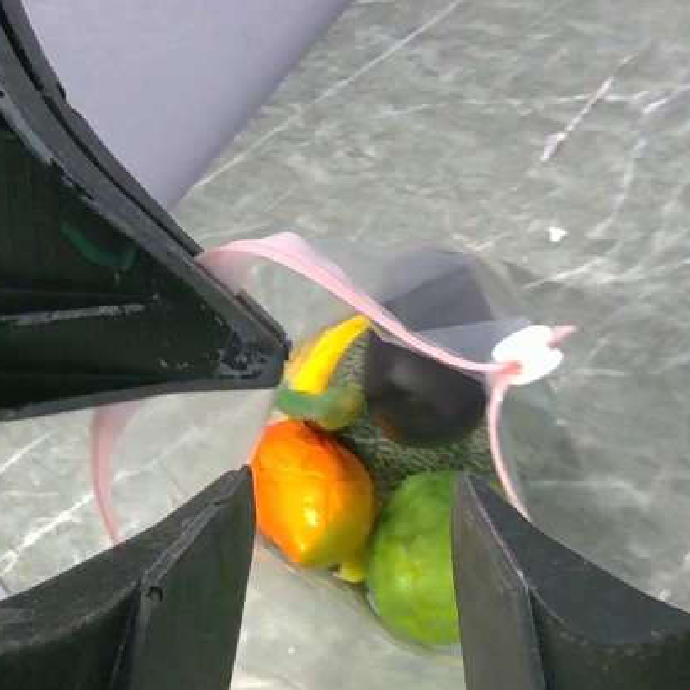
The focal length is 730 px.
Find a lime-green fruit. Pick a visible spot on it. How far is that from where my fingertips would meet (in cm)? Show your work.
Where the fingertips would meet: at (353, 489), depth ~ 14.9 cm
Lime-green fruit: at (411, 544), depth ~ 28.8 cm
Ahead = object depth - fingertip depth = 28.8 - 14.9 = 13.9 cm
Right of the fingertips ~ 1.7 cm
Down from the fingertips ~ 3.9 cm
Total distance = sqrt(ahead**2 + right**2 + down**2) = sqrt(13.9**2 + 1.7**2 + 3.9**2) = 14.5 cm
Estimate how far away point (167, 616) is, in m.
0.09
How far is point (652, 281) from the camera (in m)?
0.45
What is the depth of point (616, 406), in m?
0.42
